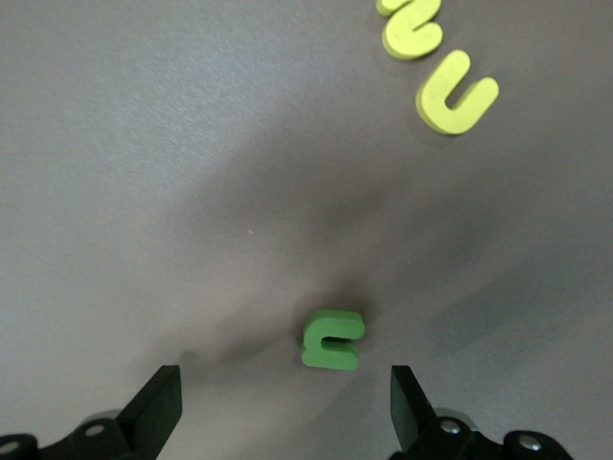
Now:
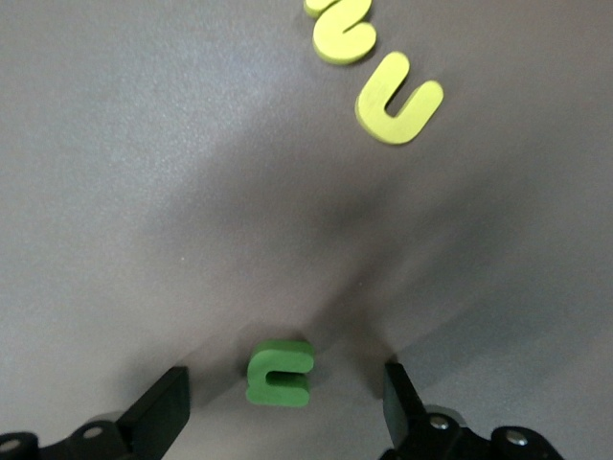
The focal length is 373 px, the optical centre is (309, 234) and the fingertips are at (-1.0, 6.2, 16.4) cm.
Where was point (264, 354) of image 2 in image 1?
[320, 321]
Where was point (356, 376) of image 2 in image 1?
[401, 343]
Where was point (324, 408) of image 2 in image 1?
[371, 372]
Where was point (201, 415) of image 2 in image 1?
[256, 377]
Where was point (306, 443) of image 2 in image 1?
[352, 404]
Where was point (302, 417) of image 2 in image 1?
[350, 379]
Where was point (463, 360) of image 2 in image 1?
[494, 335]
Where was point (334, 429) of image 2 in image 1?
[378, 392]
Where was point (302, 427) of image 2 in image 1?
[350, 390]
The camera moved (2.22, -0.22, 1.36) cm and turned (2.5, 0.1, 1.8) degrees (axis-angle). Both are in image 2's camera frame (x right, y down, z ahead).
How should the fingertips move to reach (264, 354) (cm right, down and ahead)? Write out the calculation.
Same point in image 1: (320, 321)
Lens distortion: small
Corrected for the turn = (320, 321) rotated by (-2.5, -0.1, -1.8) degrees = (322, 338)
Parallax in x = 322 - 264 = 58 px
Pixels from centre = 322 - 309 = 13 px
Depth = (focal length * move right - pixels from centre * move ahead) / parallax = (373 * 2.22 - 13 * 1.36) / 58 = (828.06 - 17.68) / 58 = 810.38 / 58 = 14.0 cm
Right of the camera = (x - centre x) * depth / focal length = (264 - 309) * 14.0 / 373 = -1.7 cm
Down from the camera = (y - centre y) * depth / focal length = (354 - 234) * 14.0 / 373 = 4.5 cm
Offset = (right, down, depth) - fingertips = (-1.7, 4.5, 14.0) - (-1.0, 6.2, 16.4) = (-0.7, -1.7, -2.4) cm
Would closing now pinch that exact spot? no
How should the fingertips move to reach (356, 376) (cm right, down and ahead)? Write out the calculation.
Same point in image 1: (401, 343)
Lens distortion: small
Corrected for the turn = (401, 343) rotated by (-2.5, -0.1, -1.8) degrees = (405, 358)
Parallax in x = 405 - 356 = 49 px
Pixels from centre = 405 - 309 = 96 px
Depth = (focal length * move right - pixels from centre * move ahead) / parallax = (373 * 2.22 - 96 * 1.36) / 49 = (828.06 - 130.56) / 49 = 697.5 / 49 = 14.2 cm
Right of the camera = (x - centre x) * depth / focal length = (356 - 309) * 14.2 / 373 = 1.8 cm
Down from the camera = (y - centre y) * depth / focal length = (376 - 234) * 14.2 / 373 = 5.4 cm
Offset = (right, down, depth) - fingertips = (1.8, 5.4, 14.2) - (-1.0, 6.2, 16.4) = (2.8, -0.8, -2.2) cm
Would closing now pinch that exact spot? maybe
